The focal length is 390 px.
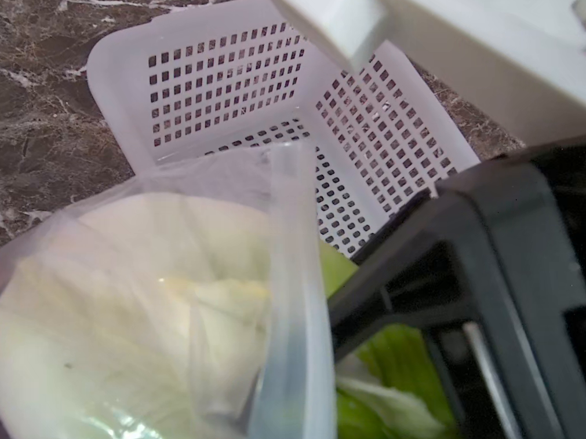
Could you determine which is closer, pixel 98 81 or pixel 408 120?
pixel 98 81

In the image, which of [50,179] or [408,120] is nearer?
[50,179]

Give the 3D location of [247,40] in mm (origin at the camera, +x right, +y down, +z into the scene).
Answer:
(-40, -135, 336)

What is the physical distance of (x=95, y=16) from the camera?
1.310 ft

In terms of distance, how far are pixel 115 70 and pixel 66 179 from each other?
0.109m

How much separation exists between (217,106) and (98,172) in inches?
4.67

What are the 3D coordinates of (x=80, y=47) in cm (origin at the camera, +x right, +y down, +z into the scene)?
(-20.5, -15.2, 37.7)

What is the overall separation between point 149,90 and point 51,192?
0.370 feet

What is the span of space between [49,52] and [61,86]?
35 millimetres

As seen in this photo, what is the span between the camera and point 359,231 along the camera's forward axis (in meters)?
0.407

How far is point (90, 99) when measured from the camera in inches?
14.09

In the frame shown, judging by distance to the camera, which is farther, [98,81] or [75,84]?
[75,84]

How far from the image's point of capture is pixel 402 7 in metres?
0.093

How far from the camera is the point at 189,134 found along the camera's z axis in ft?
1.180

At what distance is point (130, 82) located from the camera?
283mm

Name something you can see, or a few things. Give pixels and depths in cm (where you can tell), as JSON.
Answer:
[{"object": "white basket", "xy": [224, 81], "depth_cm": 34.7}, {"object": "cabbage", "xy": [109, 352]}, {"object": "zipper", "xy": [293, 375]}, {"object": "zip-top bag", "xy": [217, 169]}]

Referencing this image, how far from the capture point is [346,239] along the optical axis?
401mm

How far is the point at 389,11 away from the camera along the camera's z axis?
97 millimetres
